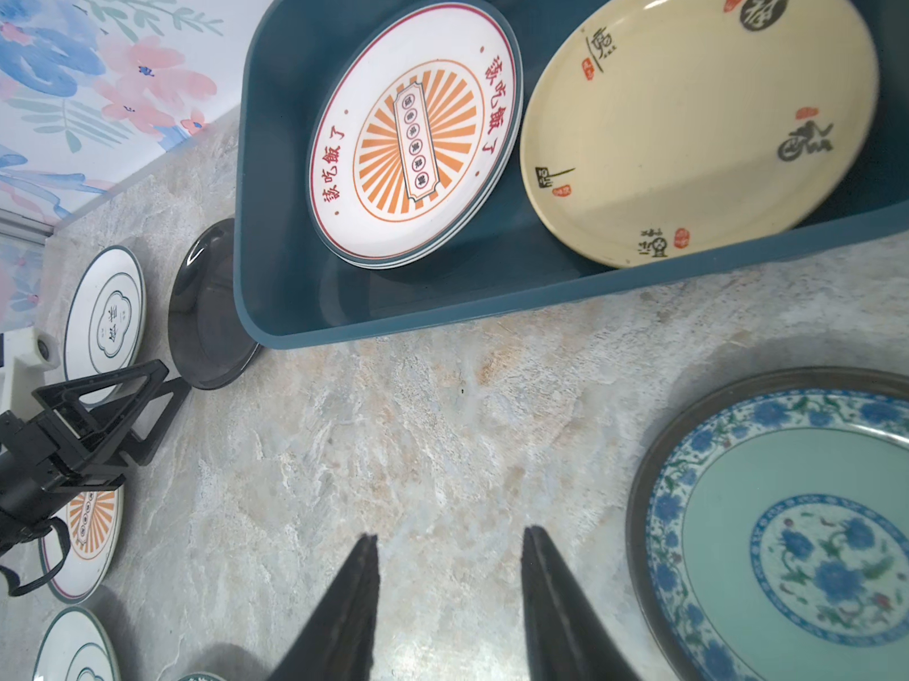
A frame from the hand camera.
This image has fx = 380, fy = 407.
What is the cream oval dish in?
A dark blue bin
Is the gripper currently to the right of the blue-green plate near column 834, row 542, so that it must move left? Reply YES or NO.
NO
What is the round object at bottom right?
Plate
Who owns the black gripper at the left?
Can't tell from the photo
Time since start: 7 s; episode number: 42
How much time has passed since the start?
7 s
